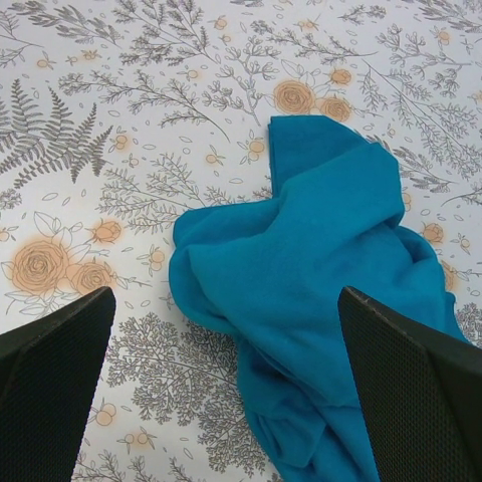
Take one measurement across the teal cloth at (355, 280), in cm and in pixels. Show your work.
Real size ≈ 14.2 cm
Opposite edges: (238, 351), (423, 240)
Apparent size = √((423 - 238)² + (351 - 240)²) = 216 px
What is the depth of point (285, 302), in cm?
20.9
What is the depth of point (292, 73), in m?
0.376
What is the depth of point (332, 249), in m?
0.212
